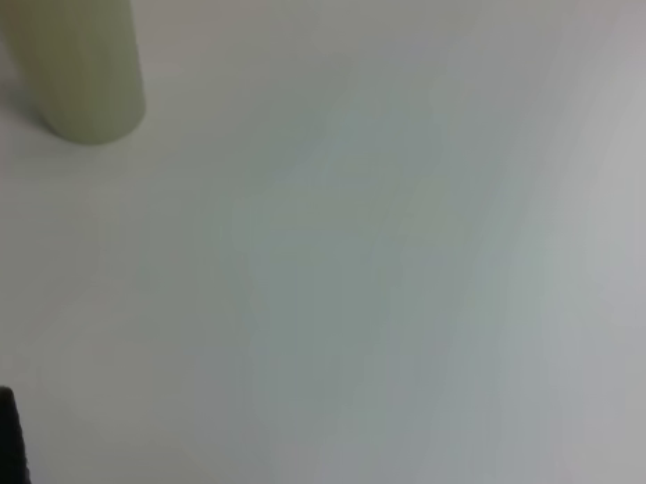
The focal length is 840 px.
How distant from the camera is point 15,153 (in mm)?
464

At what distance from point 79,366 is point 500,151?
0.25 meters

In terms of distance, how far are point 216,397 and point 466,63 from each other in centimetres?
26.8

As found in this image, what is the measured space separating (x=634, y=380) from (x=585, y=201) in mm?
110

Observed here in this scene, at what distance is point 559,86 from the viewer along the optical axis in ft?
1.68

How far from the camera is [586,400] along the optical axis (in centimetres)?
38.3

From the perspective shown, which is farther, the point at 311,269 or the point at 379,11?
the point at 379,11

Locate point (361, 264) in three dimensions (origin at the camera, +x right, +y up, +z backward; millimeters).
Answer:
(20, -11, -426)

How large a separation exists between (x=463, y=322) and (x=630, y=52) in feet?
0.80

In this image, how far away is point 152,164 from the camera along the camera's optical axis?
18.22 inches

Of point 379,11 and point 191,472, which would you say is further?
point 379,11

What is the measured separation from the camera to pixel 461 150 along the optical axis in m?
0.48

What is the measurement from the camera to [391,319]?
406mm

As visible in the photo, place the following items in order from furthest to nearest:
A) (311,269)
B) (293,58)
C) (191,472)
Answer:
(293,58)
(311,269)
(191,472)

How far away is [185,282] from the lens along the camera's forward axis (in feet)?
1.36

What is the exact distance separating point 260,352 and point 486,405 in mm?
106

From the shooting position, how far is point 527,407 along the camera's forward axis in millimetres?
379

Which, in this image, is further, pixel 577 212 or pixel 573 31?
pixel 573 31

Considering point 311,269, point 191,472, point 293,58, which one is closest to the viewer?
point 191,472

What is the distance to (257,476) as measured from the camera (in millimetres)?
356

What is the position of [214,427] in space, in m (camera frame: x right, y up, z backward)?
(-0.047, -0.081, -0.369)

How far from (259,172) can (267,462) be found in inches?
6.55

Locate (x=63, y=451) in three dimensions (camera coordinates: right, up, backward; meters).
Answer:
(-0.108, -0.088, -0.362)
